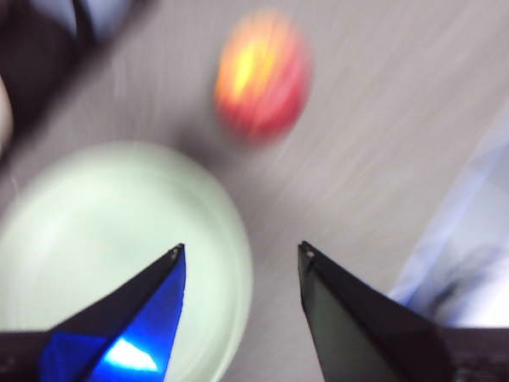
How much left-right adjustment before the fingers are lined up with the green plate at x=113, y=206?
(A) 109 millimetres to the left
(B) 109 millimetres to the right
(A) 109 millimetres to the left
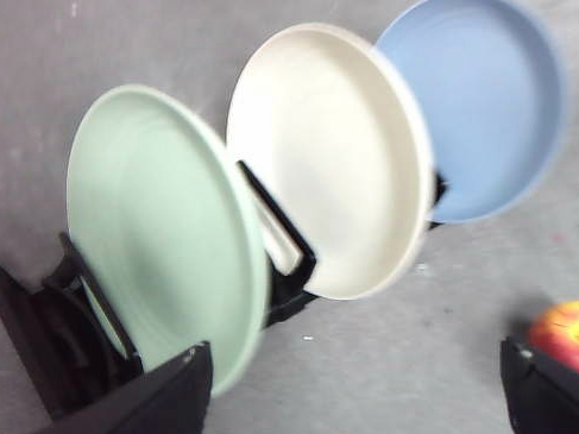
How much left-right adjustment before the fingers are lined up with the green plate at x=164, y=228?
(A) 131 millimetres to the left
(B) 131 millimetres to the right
(A) 131 millimetres to the left
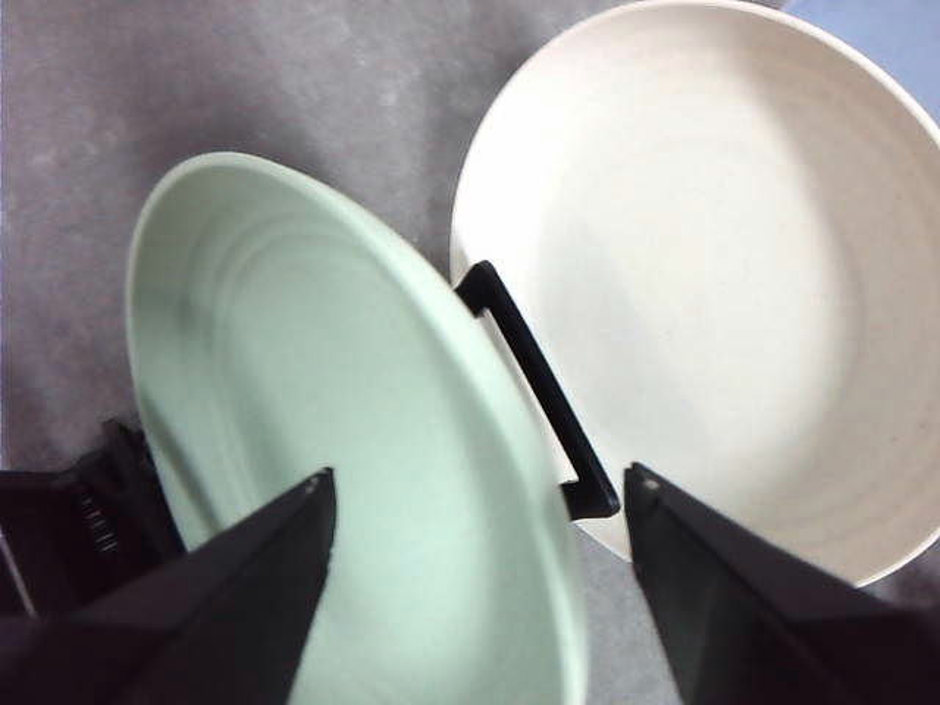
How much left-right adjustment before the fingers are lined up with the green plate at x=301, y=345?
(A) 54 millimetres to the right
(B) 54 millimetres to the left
(B) 54 millimetres to the left
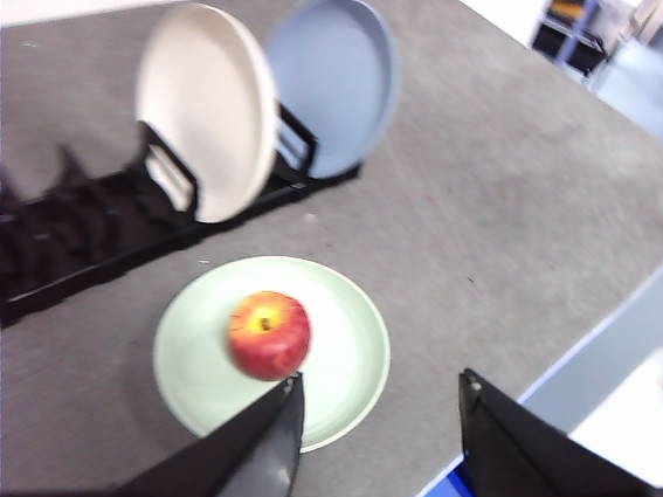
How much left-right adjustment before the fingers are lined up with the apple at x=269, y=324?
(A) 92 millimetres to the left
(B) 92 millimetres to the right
(A) 92 millimetres to the left
